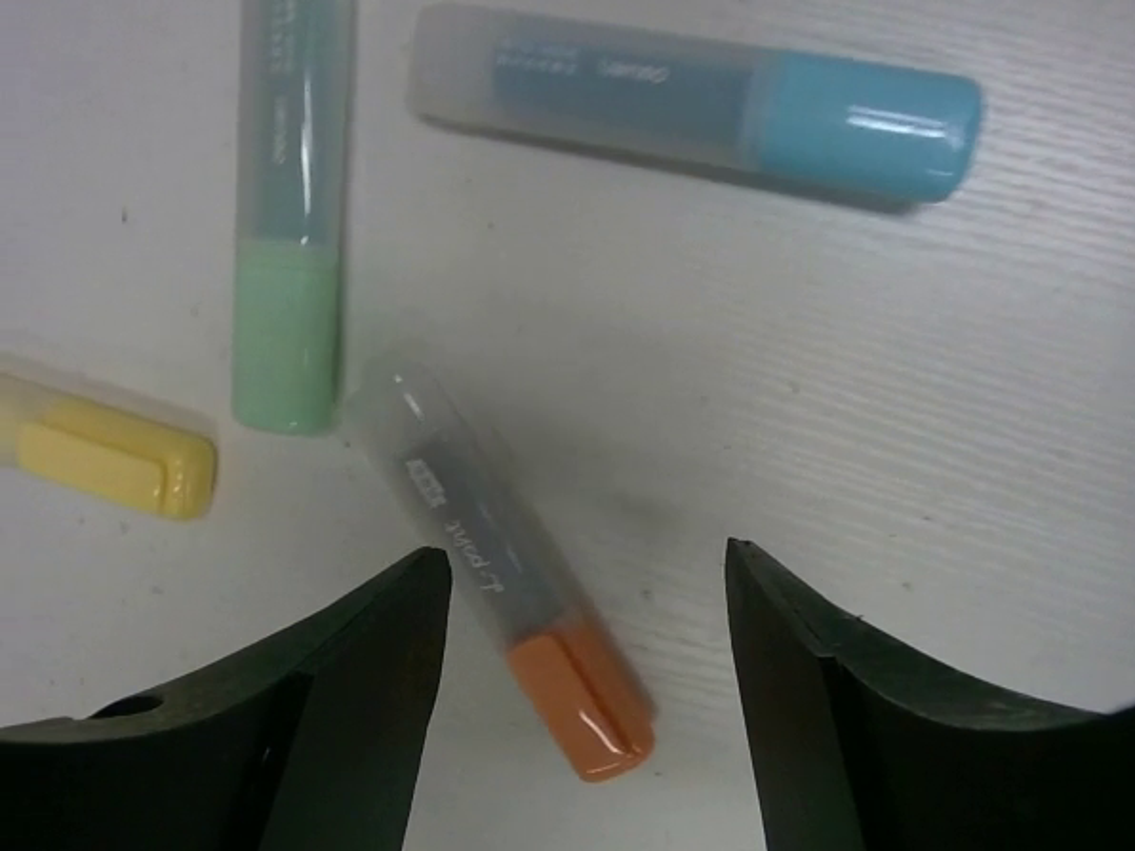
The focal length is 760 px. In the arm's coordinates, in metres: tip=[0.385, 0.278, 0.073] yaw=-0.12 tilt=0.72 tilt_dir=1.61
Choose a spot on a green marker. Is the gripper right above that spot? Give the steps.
Green marker: pixel (294, 39)
Where the gripper would land: (616, 510)
Gap right in the image ≈ -0.066 m
Gap up in the image ≈ 0.109 m
Image right, in the arm's axes = (cos(yaw), sin(yaw)) = (cos(-0.12), sin(-0.12)) = (0.993, -0.120)
Image up, in the arm's axes = (-sin(yaw), cos(yaw)) = (0.120, 0.993)
Move = gap right · image right + gap up · image up = -0.066 · (0.993, -0.120) + 0.109 · (0.120, 0.993) = (-0.052, 0.116) m
Target = tip + move = (0.385, 0.278) + (-0.052, 0.116) = (0.333, 0.394) m
Distance to move = √((-0.052)² + 0.116²) = 0.127 m
Lined up (within 0.02 m)? 0.127 ≥ 0.02, so no
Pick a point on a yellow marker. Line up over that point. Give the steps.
Yellow marker: pixel (117, 455)
Where the gripper would land: (616, 510)
Gap right in the image ≈ -0.126 m
Gap up in the image ≈ 0.016 m
Image right, in the arm's axes = (cos(yaw), sin(yaw)) = (cos(-0.12), sin(-0.12)) = (0.993, -0.120)
Image up, in the arm's axes = (-sin(yaw), cos(yaw)) = (0.120, 0.993)
Move = gap right · image right + gap up · image up = -0.126 · (0.993, -0.120) + 0.016 · (0.120, 0.993) = (-0.123, 0.031) m
Target = tip + move = (0.385, 0.278) + (-0.123, 0.031) = (0.262, 0.309) m
Distance to move = √((-0.123)² + 0.031²) = 0.127 m
Lined up already (within 0.02 m)? 0.127 ≥ 0.02, so no
